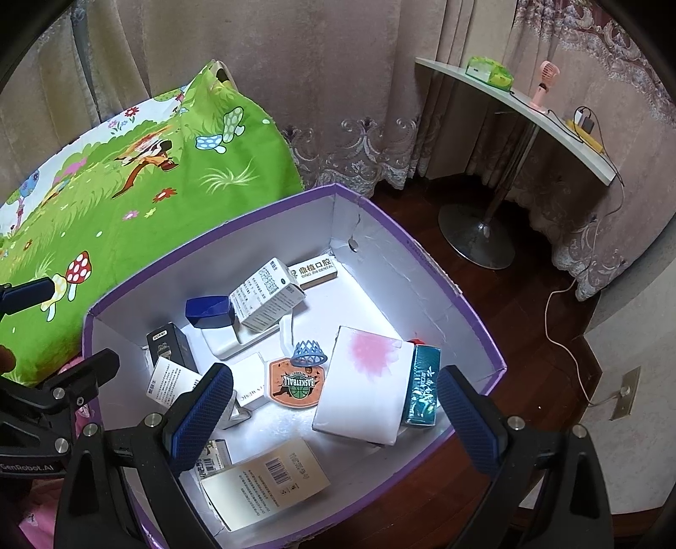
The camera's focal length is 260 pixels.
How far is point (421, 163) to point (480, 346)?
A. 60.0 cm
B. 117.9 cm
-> B
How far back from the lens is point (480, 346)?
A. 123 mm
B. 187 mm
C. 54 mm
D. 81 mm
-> B
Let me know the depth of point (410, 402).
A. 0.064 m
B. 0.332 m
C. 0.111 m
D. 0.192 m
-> D
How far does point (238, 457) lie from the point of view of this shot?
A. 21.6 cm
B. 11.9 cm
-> A
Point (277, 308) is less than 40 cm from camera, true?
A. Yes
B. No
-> A
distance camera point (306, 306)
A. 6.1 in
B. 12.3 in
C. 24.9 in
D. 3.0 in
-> B
